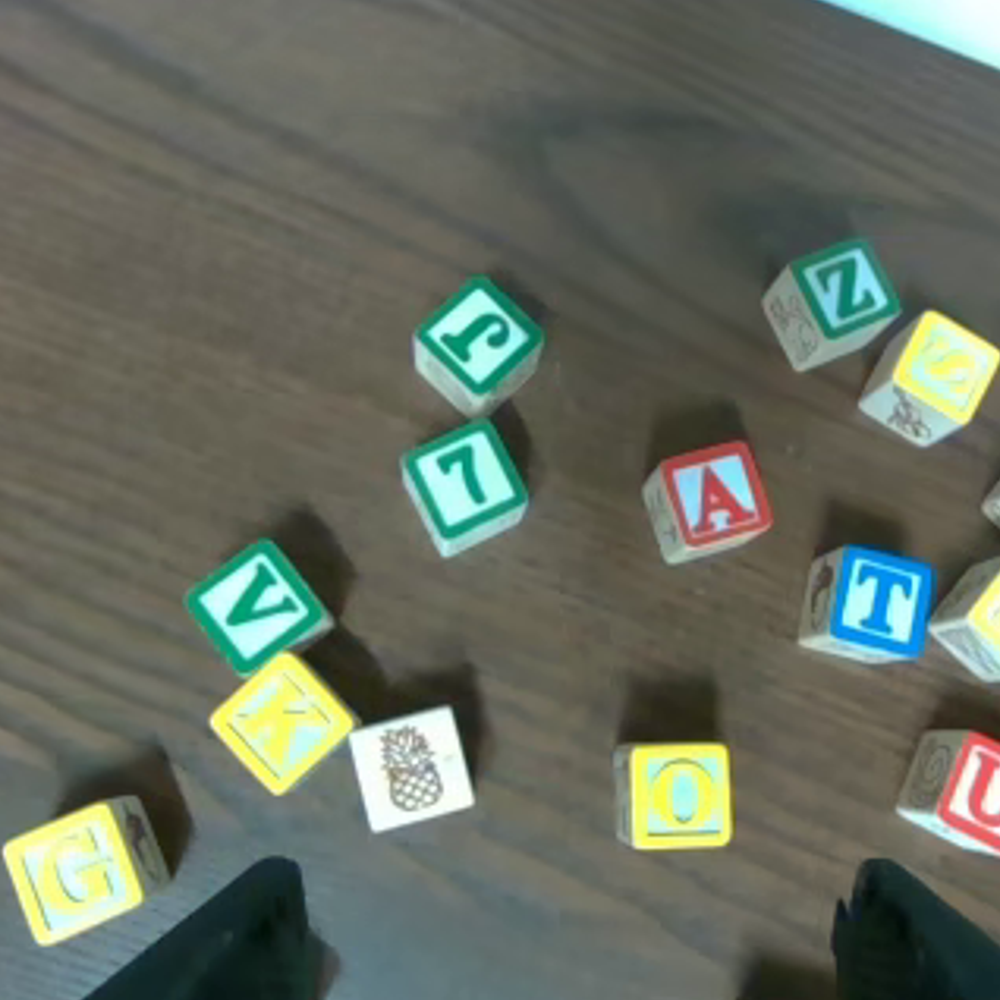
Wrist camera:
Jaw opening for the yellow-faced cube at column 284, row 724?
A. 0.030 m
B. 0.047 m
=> A
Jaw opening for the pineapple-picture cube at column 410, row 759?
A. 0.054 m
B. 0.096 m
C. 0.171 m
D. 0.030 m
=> D
